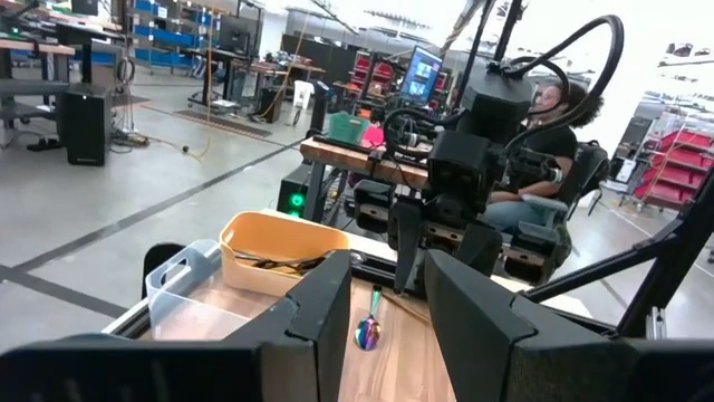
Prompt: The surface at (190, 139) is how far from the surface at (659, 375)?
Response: Estimated: 4.76m.

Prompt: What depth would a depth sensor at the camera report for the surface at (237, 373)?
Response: Approximately 0.04m.

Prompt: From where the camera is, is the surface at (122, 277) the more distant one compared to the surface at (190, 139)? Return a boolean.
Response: false

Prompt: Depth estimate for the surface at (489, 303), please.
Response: Its depth is about 0.07m.

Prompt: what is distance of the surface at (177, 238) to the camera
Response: Approximately 2.29m.

